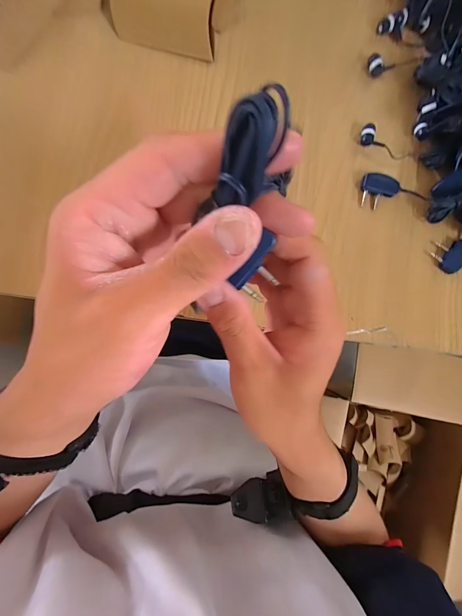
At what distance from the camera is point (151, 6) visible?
25.0cm

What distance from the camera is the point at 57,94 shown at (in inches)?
10.11

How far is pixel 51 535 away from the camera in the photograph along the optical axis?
0.246 m

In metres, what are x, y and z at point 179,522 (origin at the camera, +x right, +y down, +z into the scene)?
(-0.047, 0.198, 0.266)

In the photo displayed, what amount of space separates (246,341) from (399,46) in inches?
13.72

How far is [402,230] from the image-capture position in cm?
28.4

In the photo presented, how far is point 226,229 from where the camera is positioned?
0.103 metres

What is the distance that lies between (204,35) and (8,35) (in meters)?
0.152

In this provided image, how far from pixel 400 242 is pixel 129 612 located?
0.365 m

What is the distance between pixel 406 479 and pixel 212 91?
3.185 ft

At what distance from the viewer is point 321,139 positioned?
0.910 ft

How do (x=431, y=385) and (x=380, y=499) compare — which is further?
(x=380, y=499)

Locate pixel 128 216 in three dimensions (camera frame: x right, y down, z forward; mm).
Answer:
(-39, -34, 112)

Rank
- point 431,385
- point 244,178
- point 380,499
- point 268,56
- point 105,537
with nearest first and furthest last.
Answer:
1. point 244,178
2. point 105,537
3. point 268,56
4. point 431,385
5. point 380,499

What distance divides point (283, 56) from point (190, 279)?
0.285 meters

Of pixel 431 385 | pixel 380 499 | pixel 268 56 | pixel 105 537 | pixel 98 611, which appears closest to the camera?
pixel 98 611

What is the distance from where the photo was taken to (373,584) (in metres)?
0.225

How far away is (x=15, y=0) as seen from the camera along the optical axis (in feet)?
0.733

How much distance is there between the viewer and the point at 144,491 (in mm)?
315

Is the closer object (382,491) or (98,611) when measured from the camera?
(98,611)

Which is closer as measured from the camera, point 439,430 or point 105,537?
point 105,537

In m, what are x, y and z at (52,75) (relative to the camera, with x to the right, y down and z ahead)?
(-0.149, -0.194, 0.249)

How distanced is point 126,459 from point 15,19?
409 mm
